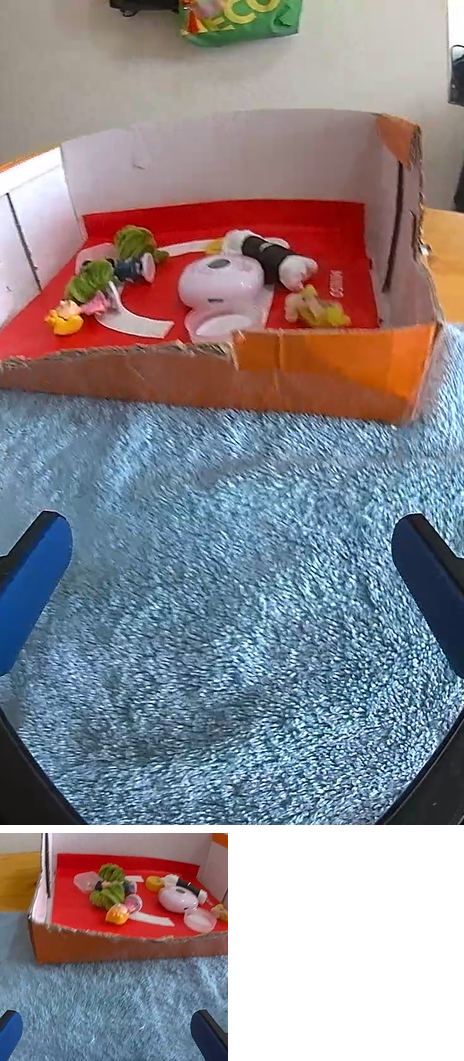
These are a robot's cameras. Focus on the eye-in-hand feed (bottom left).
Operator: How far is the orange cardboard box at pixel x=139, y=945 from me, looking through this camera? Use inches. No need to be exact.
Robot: Maybe 6 inches.
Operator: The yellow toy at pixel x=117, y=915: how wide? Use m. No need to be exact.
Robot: Maybe 0.02 meters.
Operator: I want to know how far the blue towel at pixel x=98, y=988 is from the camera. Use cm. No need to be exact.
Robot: Depth: 16 centimeters.
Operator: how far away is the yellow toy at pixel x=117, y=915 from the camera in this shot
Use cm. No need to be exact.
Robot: It's about 20 centimeters away.
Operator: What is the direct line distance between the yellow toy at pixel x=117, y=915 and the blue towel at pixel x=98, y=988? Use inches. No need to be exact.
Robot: Approximately 3 inches.
